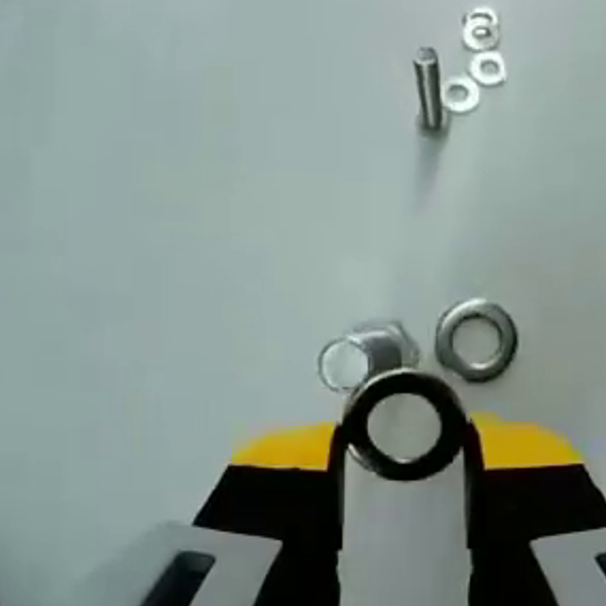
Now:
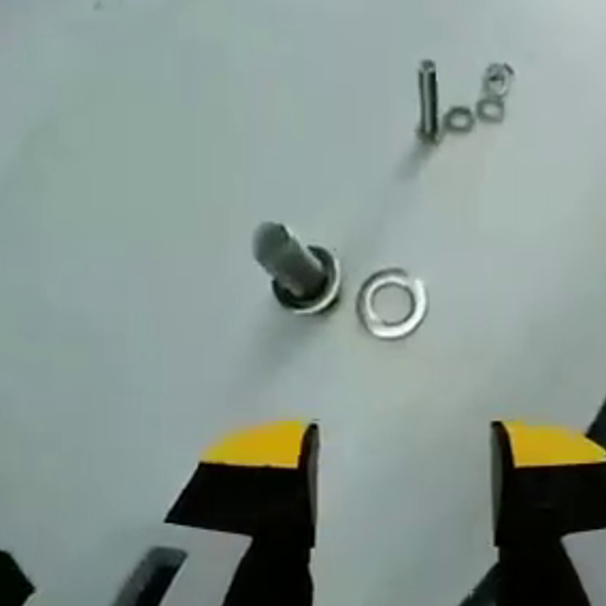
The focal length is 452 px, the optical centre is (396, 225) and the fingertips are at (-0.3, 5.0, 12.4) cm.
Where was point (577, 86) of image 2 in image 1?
[565, 11]
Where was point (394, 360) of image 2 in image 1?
[500, 398]
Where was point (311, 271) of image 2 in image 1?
[379, 345]
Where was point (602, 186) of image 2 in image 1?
out of view
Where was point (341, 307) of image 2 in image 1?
[421, 363]
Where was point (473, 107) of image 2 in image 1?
[467, 76]
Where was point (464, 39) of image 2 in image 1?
[423, 1]
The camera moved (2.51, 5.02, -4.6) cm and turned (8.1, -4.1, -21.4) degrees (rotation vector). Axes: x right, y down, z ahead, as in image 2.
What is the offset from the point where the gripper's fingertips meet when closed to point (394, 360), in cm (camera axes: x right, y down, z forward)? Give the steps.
Match in image 1: (500, 398)
Lens distortion: significant, but it mostly cancels in the depth
With the camera's turn undone = (500, 398) rotated by (-8.1, 4.1, 21.4) degrees = (453, 513)
Shift in y = 513 − 360 = 153 px
Pixels from centre = 513 − 225 = 288 px
Depth = (focal length × move down − pixels from centre × move ahead) ÷ shift = (452 × 5.02 − 288 × (-4.6)) ÷ 153 = (2269.04 − (-1324.8)) ÷ 153 = 3593.84 ÷ 153 = 23.5 cm
Right of the camera ≈ -0.1 cm
Down from the camera ≈ 7.2 cm
From the fingertips = (right, down, depth) − fingertips = (-0.1, 7.2, 23.5) − (-0.3, 5.0, 12.4) = (0.2, 2.2, 11.1) cm
Between the fingers? no
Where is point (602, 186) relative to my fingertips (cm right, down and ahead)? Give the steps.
Match in image 1: out of view, so can't triangulate
Depth ≈ 25.0 cm
Right of the camera ≈ 12.3 cm
Down from the camera ≈ -2.4 cm
From the fingertips = (right, down, depth) − fingertips = (12.3, -2.4, 25.0) − (-0.3, 5.0, 12.4) = (12.6, -7.4, 12.6) cm
Between the fingers? no
